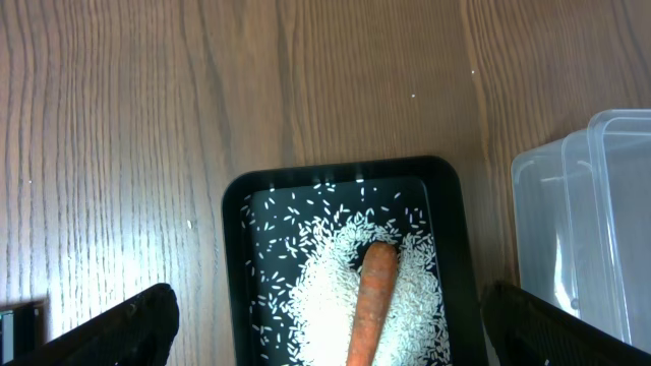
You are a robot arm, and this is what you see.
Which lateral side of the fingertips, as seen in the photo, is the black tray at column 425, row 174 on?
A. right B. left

A

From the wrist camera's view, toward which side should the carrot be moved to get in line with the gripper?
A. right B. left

B

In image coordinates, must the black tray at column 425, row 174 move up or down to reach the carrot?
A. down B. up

A

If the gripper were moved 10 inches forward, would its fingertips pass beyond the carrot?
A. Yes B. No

A

